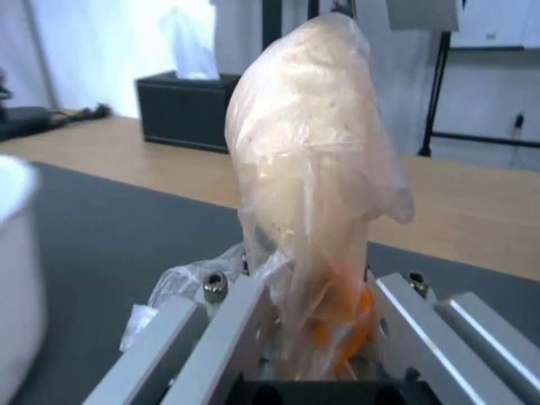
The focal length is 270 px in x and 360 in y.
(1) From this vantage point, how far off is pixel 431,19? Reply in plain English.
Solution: Seen from the camera, pixel 431,19 lies at a depth of 130.2 centimetres.
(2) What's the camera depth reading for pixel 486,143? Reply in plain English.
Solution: The camera depth at pixel 486,143 is 224.3 centimetres.
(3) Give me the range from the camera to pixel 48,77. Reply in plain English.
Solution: The range from the camera to pixel 48,77 is 76.7 centimetres.
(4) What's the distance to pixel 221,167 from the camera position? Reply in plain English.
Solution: The estimated depth of pixel 221,167 from the camera is 46.9 centimetres.
